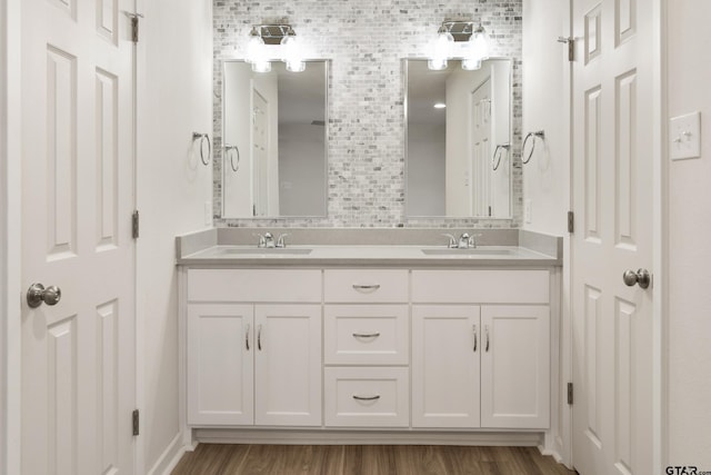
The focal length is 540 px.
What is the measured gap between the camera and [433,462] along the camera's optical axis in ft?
7.88

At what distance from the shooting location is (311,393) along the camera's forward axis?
2498mm

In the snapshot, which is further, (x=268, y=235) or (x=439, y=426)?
(x=268, y=235)

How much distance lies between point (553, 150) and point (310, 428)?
5.61 feet

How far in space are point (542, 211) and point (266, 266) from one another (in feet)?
4.48

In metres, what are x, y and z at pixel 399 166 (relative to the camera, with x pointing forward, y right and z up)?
(3.08, 0.25, 0.40)

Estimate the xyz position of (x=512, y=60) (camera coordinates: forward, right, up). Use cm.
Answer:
(304, 88, 99)

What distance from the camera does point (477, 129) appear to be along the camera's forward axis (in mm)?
3027

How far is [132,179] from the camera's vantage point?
198 cm

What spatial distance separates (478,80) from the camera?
3035 mm

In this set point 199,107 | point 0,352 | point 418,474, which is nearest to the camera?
point 0,352

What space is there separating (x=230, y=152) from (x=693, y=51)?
234 centimetres

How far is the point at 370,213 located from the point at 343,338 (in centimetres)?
87

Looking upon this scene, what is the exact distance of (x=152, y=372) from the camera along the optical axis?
218 centimetres

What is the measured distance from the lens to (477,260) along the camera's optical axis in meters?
2.44

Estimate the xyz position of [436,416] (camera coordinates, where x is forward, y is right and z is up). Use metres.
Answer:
(2.48, 0.37, -0.82)

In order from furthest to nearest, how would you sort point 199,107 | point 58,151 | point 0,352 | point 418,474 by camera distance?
point 199,107 → point 418,474 → point 58,151 → point 0,352

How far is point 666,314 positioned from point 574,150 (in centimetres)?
95

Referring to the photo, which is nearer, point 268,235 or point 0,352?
point 0,352

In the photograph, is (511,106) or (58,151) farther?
(511,106)

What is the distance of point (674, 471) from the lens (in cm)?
146

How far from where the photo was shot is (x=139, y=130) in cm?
201

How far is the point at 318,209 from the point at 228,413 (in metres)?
1.20
